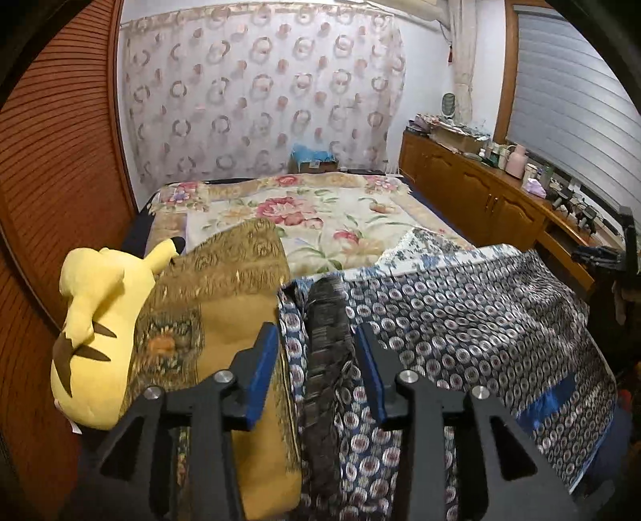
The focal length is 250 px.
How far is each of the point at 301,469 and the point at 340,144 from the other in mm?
2113

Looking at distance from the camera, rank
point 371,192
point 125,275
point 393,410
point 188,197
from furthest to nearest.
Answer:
point 371,192 → point 188,197 → point 125,275 → point 393,410

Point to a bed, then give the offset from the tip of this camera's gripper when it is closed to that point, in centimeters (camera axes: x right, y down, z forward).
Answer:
[344,209], offset (11.8, -29.3, 96.2)

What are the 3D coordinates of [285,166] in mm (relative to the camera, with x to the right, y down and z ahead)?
(-274, -824, 1905)

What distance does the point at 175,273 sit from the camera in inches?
9.45

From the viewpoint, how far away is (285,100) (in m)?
1.56

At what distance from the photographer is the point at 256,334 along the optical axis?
194 mm

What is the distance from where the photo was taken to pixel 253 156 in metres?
1.78

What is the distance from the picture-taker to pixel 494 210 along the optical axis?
1.23m

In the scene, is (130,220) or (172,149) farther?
(172,149)

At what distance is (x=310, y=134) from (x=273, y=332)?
200.8 cm

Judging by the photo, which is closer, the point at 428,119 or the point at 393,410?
the point at 393,410

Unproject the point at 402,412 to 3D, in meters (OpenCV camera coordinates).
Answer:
(0.025, 0.044, 0.062)

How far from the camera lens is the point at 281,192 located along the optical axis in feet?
3.87

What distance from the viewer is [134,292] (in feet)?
1.31

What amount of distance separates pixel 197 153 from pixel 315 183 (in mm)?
1075

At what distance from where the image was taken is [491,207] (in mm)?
1248

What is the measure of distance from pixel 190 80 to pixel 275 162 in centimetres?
99.8
